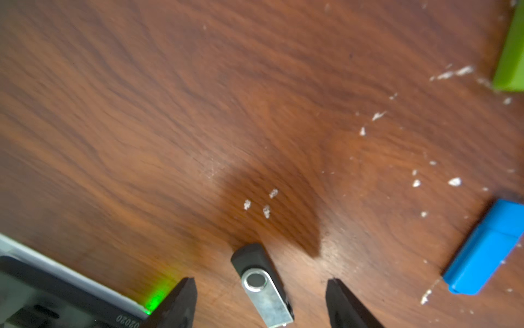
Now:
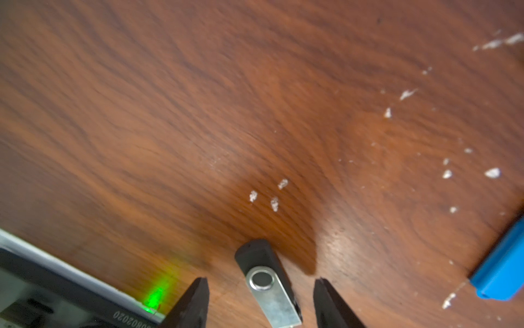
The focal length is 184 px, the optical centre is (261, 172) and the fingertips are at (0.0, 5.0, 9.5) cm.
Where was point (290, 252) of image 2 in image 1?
[281, 254]
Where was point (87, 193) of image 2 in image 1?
[95, 204]
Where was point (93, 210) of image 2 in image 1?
[100, 219]
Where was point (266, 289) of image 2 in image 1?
[259, 289]
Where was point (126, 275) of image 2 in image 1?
[129, 280]
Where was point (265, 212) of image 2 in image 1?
[258, 219]
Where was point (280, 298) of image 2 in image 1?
[273, 297]
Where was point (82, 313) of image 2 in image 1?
[86, 317]
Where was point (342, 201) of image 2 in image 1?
[326, 208]
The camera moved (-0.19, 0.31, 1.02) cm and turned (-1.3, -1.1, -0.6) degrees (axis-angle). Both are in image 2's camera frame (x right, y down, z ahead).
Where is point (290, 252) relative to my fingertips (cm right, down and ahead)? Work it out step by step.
Match in image 1: (281, 254)
Lens distortion: small
With the camera's turn undone = (281, 254) rotated by (1.3, 1.1, 0.6) degrees = (284, 249)
Shift in x = 284 - 290 = -6 px, too small to triangulate
Depth by eye ≈ 9.6 cm
Right of the camera ≈ 1.5 cm
Down from the camera ≈ 3.8 cm
From the fingertips = (right, down, depth) - fingertips = (1.5, 3.8, 9.6) - (0.0, 5.0, 9.5) = (1.5, -1.2, 0.1) cm
Between the fingers? maybe
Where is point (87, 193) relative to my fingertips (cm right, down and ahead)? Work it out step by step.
Match in image 1: (95, 204)
Lens distortion: small
With the camera's turn undone = (95, 204) rotated by (1.3, 1.1, 0.6) degrees = (102, 198)
Shift in x = 102 - 87 = 15 px
Pixels from centre = 102 - 261 = -159 px
Depth = (focal length × move right - pixels from centre × move ahead) / shift = (184 × (-0.19) - (-159) × 1.02) / 15 = (-34.96 - (-162.18)) / 15 = 127.22 / 15 = 8.5 cm
Right of the camera = (x - centre x) × depth / focal length = (87 - 261) × 8.5 / 184 = -8.0 cm
Down from the camera = (y - centre y) × depth / focal length = (193 - 172) × 8.5 / 184 = 1.0 cm
From the fingertips = (right, down, depth) - fingertips = (-8.0, 1.0, 8.5) - (0.0, 5.0, 9.5) = (-8.0, -4.0, -1.0) cm
Between the fingers? no
